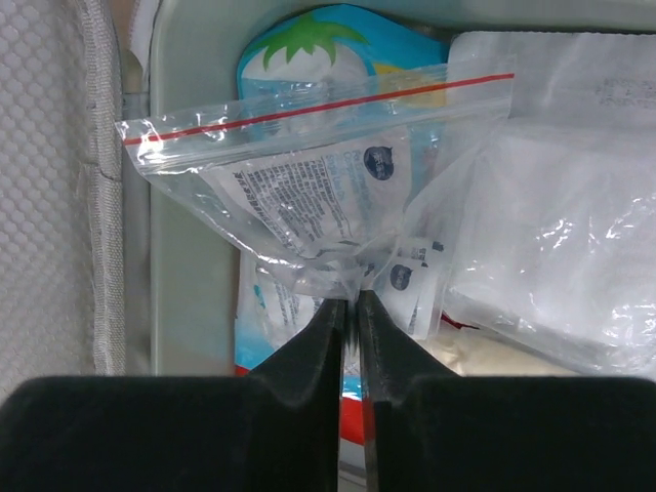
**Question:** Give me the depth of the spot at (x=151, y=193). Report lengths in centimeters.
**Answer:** approximately 16.2 centimeters

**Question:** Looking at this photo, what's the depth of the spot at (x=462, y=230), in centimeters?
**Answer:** approximately 15.6 centimeters

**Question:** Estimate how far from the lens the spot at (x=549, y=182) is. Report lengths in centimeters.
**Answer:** approximately 13.4 centimeters

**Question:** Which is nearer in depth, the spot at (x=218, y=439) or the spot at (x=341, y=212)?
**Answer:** the spot at (x=218, y=439)

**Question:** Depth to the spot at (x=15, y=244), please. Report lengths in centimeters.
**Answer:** approximately 14.1 centimeters

